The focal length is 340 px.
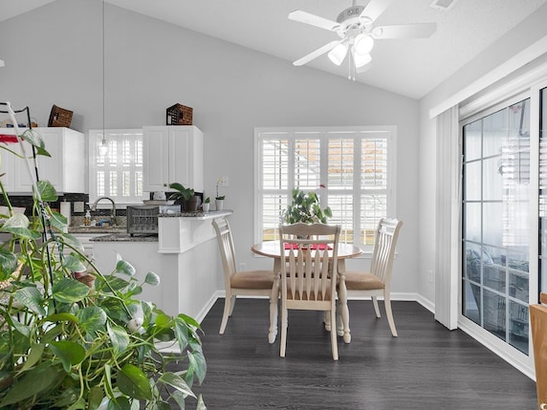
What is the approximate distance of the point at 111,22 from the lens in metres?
4.37

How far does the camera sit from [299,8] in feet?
10.1

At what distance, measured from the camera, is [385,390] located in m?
2.26

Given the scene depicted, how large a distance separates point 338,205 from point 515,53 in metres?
2.33

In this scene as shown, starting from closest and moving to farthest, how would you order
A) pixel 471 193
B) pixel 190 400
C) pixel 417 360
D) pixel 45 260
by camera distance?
pixel 45 260 < pixel 190 400 < pixel 417 360 < pixel 471 193

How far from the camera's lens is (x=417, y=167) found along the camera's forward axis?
4.21 meters

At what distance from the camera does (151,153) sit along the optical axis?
403cm

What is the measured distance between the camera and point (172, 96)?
4348 mm

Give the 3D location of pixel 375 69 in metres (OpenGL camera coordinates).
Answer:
(1.10, 1.47, -3.73)

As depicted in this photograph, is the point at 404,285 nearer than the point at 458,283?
No

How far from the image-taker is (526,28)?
2331 millimetres

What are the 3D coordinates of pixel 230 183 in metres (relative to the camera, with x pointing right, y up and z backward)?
(-0.54, 0.27, -4.34)

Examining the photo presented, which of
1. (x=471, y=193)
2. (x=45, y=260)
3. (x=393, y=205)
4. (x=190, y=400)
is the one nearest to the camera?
(x=45, y=260)

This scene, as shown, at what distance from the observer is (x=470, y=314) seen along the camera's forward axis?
10.9ft

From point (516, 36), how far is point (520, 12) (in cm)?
18

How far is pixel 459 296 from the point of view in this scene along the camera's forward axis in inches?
135

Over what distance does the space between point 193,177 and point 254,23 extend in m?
1.80

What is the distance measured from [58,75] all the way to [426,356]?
5218mm

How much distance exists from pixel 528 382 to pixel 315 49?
3453 millimetres

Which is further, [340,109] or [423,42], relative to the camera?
[340,109]

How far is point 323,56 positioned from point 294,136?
3.17 ft

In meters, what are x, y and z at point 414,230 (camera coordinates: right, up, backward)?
(1.71, -0.31, -4.24)
